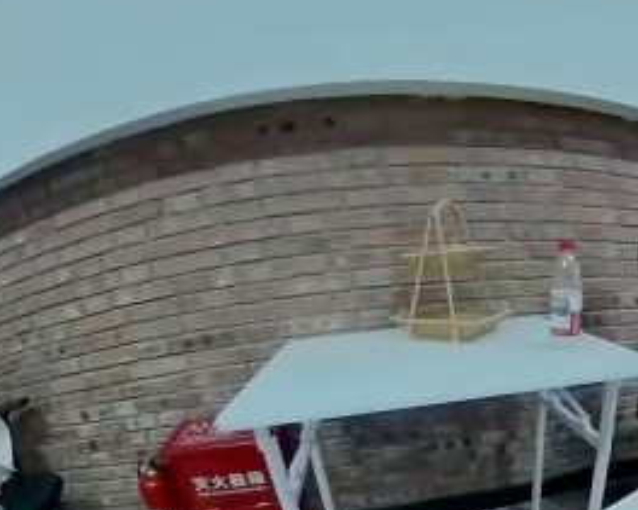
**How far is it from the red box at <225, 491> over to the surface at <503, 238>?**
Roughly 113.9 centimetres

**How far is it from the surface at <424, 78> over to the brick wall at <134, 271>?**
Roughly 99.1 centimetres

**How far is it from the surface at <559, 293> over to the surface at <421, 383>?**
Roughly 34.2 centimetres

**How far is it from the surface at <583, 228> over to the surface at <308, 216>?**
Roughly 86.4 centimetres

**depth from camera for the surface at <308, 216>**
Roughly 113.8 centimetres

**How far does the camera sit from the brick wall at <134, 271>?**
Roughly 120.9 centimetres

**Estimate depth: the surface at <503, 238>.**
Roughly 105.7 centimetres

